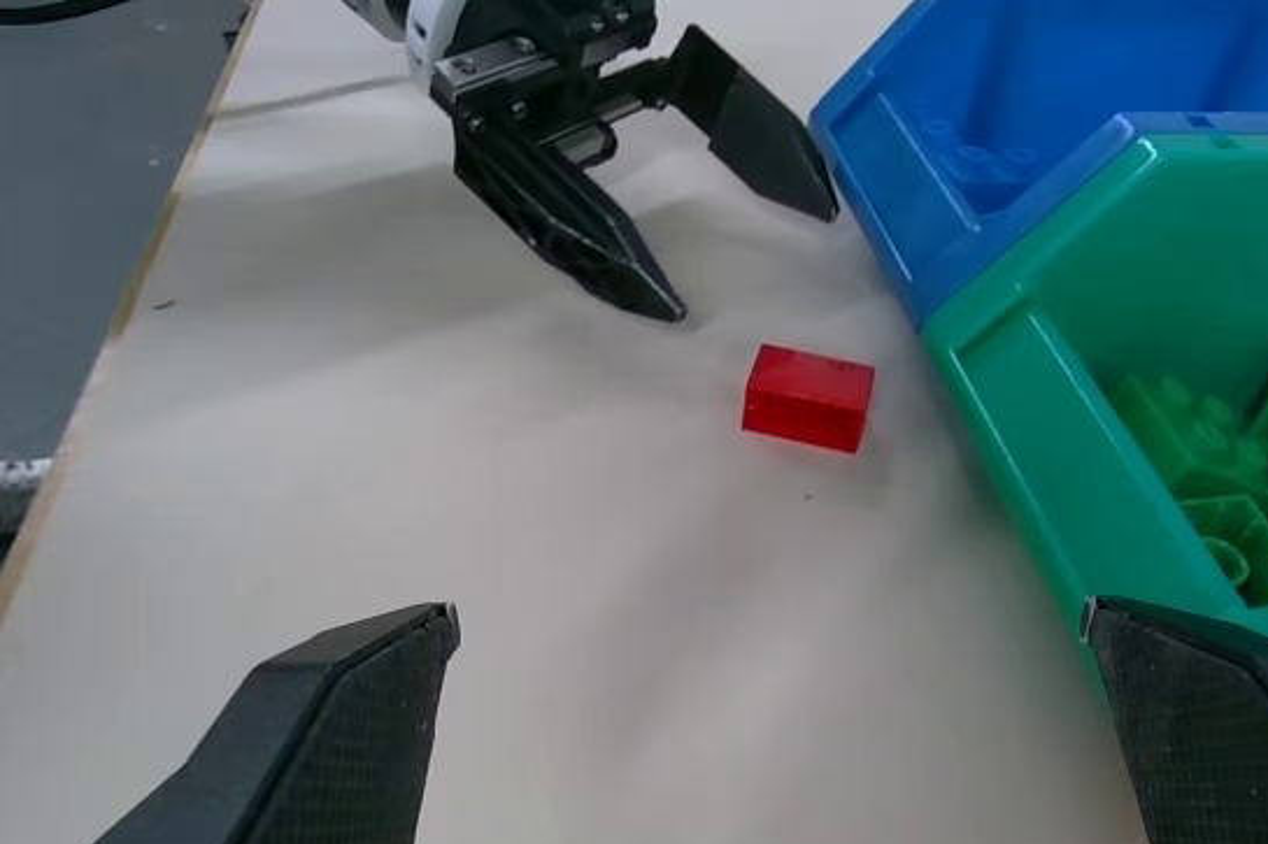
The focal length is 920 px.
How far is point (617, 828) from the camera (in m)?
0.178
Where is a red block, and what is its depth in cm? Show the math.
Location: (803, 396)
Endpoints: (747, 385), (866, 411)
Size in pixels = √((866 − 747)² + (411 − 385)²) = 122 px
True size ≈ 3.2 cm
Depth = focal length × true size / size in pixels = 920 × 3.2 / 122 = 24.1 cm
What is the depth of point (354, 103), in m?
0.366
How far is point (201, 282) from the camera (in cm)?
28.1
